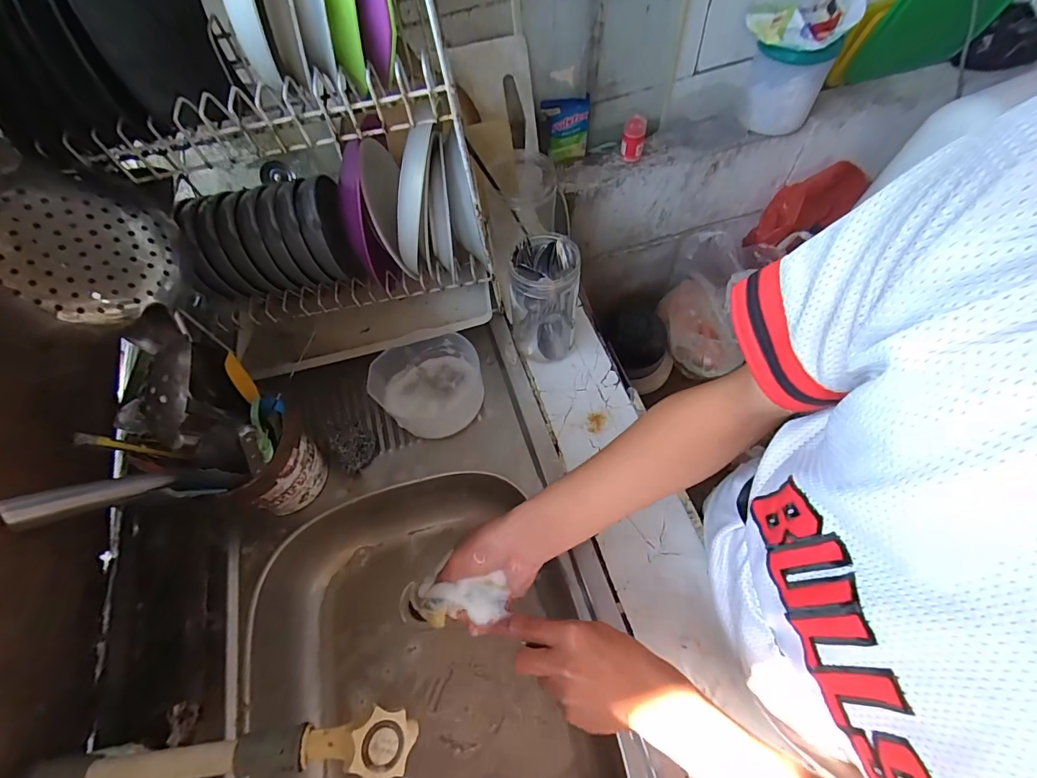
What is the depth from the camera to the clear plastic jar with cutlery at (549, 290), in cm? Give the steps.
Edges: (544, 234), (544, 362)
Physical size across the view ~ 17.4 cm
Size in the image = 362 - 234 = 128 px
Focal length ~ 440 px
Depth = focal length * physical size / size in the image = 440 * 17.4 / 128 = 59.8 cm
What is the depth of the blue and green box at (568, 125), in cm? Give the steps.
Edges: (564, 98), (564, 161)
Physical size across the view ~ 12.2 cm
Size in the image = 161 - 98 = 63 px
Depth = focal length * physical size / size in the image = 440 * 12.2 / 63 = 85.2 cm
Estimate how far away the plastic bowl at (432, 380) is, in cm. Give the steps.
Edges: (366, 386), (484, 386)
Physical size across the view ~ 16.5 cm
Size in the image = 484 - 366 = 118 px
Depth = focal length * physical size / size in the image = 440 * 16.5 / 118 = 61.5 cm
